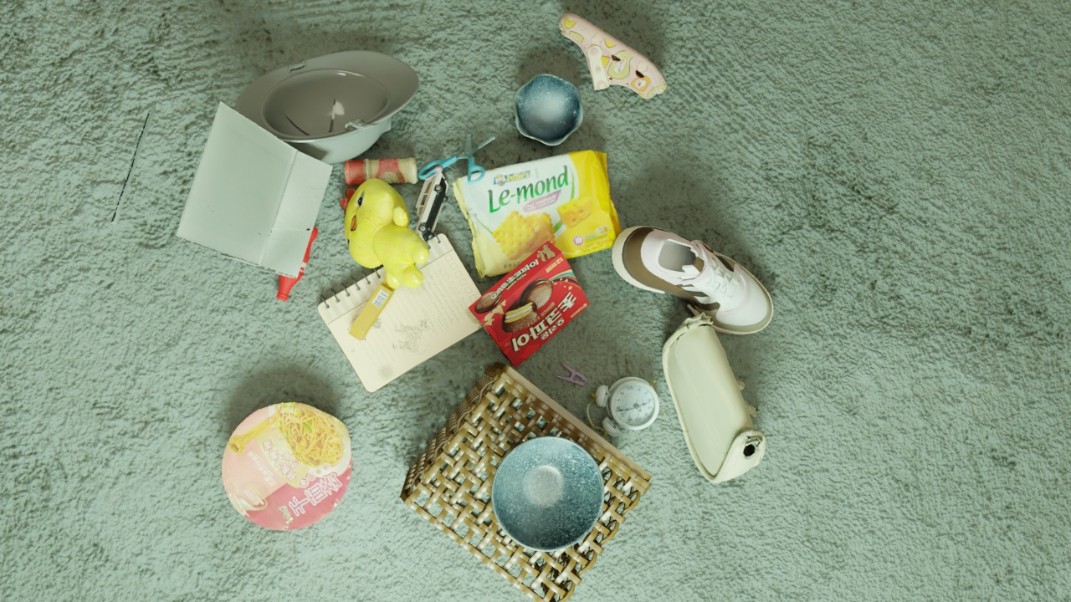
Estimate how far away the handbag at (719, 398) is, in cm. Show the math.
Opposite edges: (683, 321), (739, 475)
True size: about 24.6 cm
Apparent size = sqrt((739 - 683)^2 + (475 - 321)^2) = 164 px
Focal length: about 770 px
Depth = focal length * true size / apparent size = 770 * 24.6 / 164 = 115.5 cm
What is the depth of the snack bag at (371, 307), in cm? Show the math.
Opposite edges: (388, 286), (353, 337)
True size: about 9.2 cm
Apparent size = sqrt((388 - 353)^2 + (337 - 286)^2) = 62 px
Depth = focal length * true size / apparent size = 770 * 9.2 / 62 = 114.3 cm
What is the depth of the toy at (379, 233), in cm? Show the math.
Opposite edges: (361, 183), (416, 287)
True size: about 17.1 cm
Apparent size = sqrt((416 - 361)^2 + (287 - 183)^2) = 118 px
Depth = focal length * true size / apparent size = 770 * 17.1 / 118 = 111.6 cm
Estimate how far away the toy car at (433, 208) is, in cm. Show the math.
Opposite edges: (441, 168), (420, 236)
True size: about 10.7 cm
Apparent size = sqrt((441 - 420)^2 + (236 - 168)^2) = 71 px
Depth = focal length * true size / apparent size = 770 * 10.7 / 71 = 116.0 cm
